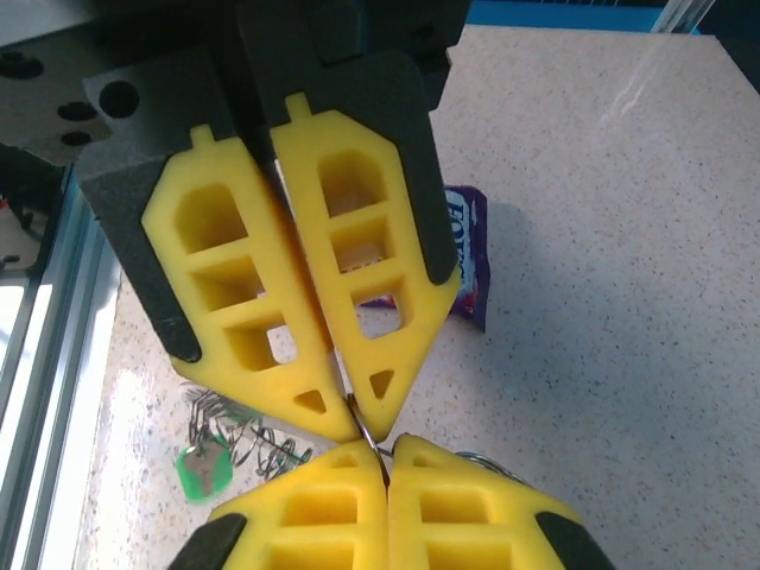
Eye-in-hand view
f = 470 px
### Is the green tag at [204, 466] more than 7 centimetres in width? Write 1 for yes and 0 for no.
0

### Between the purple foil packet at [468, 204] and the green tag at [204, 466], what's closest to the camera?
The green tag.

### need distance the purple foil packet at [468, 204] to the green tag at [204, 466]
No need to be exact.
11 inches.

